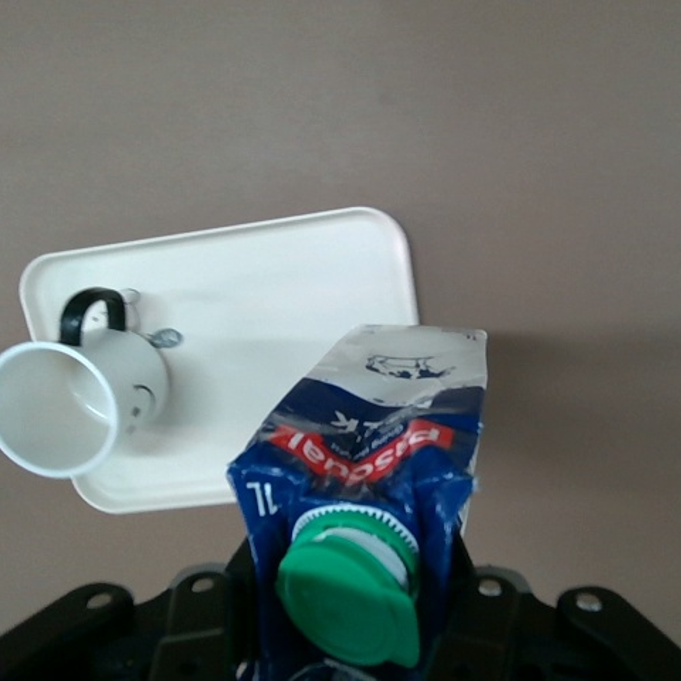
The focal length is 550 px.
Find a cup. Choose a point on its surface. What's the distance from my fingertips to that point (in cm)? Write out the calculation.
Where the fingertips would meet: pixel (361, 542), depth ≈ 16.4 cm
Cup: pixel (61, 403), depth ≈ 42.9 cm
Forward = object depth - fingertip depth = 42.9 - 16.4 = 26.5 cm
Right of the fingertips ≈ -25.4 cm
Down from the fingertips ≈ -1.2 cm
Straight-line distance = √(forward² + right² + down²) = √(26.5² + (-25.4)² + (-1.2)²) = 36.7 cm
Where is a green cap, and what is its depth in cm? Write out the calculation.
Pixel: (345, 588)
Edges: (275, 585), (417, 585)
Apparent span = 417 - 275 = 142 px
Real span ≈ 3.3 cm
Distance from the camera = focal length × real span / apparent span = 550 × 3.3 / 142 = 12.8 cm
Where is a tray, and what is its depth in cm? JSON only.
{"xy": [257, 298], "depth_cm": 43.3}
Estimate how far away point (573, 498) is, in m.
0.45
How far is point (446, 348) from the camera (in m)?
0.25
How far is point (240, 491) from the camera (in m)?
0.13
